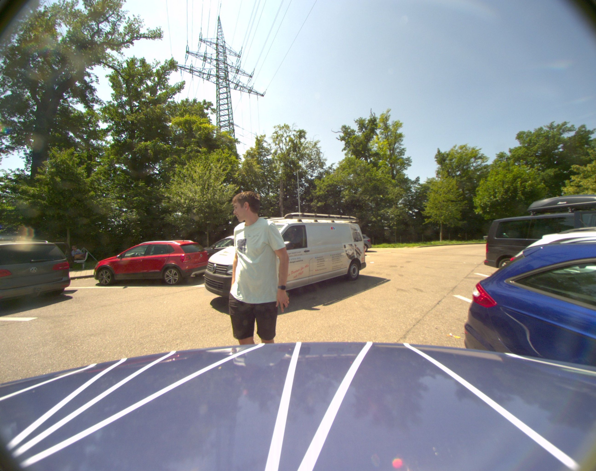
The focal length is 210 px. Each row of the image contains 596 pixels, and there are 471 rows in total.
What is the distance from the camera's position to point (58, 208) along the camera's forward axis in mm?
11338

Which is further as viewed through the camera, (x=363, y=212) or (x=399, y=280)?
(x=363, y=212)

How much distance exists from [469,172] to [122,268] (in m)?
50.2

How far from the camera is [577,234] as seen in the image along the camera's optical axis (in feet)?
14.4

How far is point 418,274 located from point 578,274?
293 inches

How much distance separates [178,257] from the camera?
271 inches

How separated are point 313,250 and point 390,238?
1306 inches

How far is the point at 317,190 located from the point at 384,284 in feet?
73.1

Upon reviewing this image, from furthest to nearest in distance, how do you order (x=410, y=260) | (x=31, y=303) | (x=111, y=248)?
(x=111, y=248) → (x=410, y=260) → (x=31, y=303)

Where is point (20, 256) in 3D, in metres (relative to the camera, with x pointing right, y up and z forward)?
(-7.19, -0.49, 5.39)

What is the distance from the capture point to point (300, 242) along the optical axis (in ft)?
18.0

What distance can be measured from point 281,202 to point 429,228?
2535 cm

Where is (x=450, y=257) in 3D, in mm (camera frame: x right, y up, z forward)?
(9451, -1235, 13051)

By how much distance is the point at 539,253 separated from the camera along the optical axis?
3.61 metres

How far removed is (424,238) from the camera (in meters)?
34.5

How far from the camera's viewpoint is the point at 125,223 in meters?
19.5

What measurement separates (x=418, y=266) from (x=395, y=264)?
3.44 feet

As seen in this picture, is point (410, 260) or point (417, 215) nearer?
point (410, 260)

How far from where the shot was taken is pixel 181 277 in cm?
679

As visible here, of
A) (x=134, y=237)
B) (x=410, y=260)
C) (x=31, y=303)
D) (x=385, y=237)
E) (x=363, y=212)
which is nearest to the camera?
(x=31, y=303)

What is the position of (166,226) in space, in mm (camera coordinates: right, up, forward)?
(-12912, 1095, 20416)

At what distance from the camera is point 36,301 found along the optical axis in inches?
239

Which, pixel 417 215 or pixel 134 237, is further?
pixel 417 215
